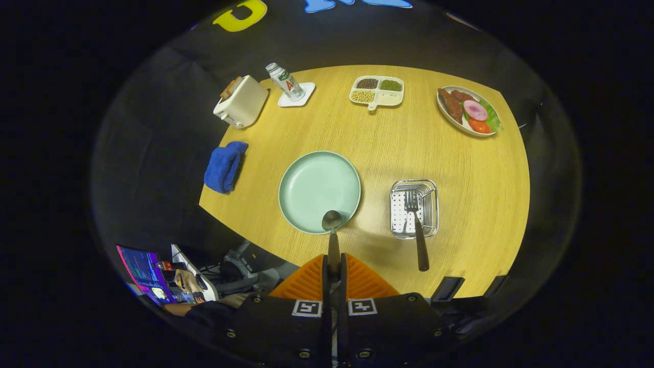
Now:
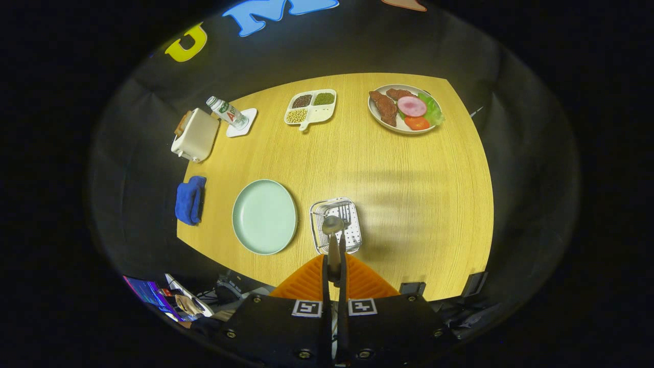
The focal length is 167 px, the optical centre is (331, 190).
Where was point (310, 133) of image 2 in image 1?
[378, 114]
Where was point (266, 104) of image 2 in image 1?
[325, 80]
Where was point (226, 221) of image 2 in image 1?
[267, 192]
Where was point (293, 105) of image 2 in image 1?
[358, 85]
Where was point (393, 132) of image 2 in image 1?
[459, 130]
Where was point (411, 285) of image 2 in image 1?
[452, 280]
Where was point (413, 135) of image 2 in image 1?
[475, 137]
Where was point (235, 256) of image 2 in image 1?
[270, 232]
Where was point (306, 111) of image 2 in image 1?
[374, 93]
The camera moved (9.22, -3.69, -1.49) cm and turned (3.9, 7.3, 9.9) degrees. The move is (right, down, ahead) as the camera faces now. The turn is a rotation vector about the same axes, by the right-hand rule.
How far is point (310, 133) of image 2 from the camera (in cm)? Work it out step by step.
In image 1: (378, 114)
Lens distortion: too large to triangulate
Estimated depth ≈ 43.4 cm
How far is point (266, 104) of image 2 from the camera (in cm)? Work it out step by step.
In image 1: (325, 80)
Lens distortion: too large to triangulate
Estimated depth ≈ 54.2 cm
